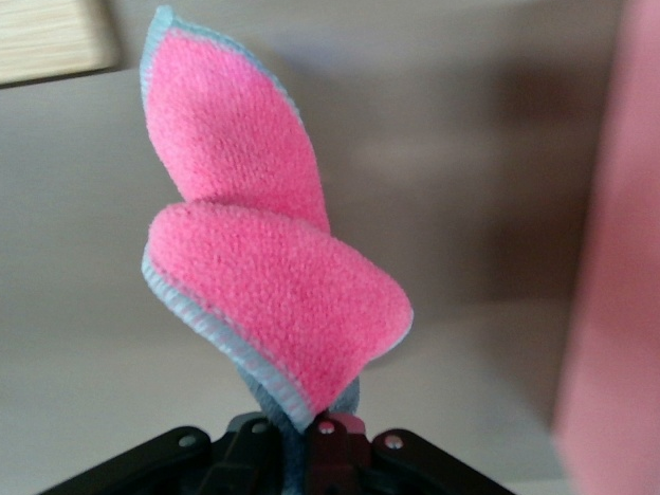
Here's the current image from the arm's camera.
The distance from the spot at pixel x=220, y=213 to the cloth at x=256, y=278 is 2.4 centimetres.
Along the camera's viewing axis, the cloth at x=256, y=278 is 11.6 centimetres out.
Between the spot at pixel x=71, y=236 and the spot at pixel x=270, y=163, the one more in the foreground is the spot at pixel x=270, y=163.
When the spot at pixel x=622, y=324 and the spot at pixel x=220, y=213 are compared by camera distance, the farther is the spot at pixel x=622, y=324.
The spot at pixel x=293, y=437 appears at a camera distance of 12.0 centimetres.
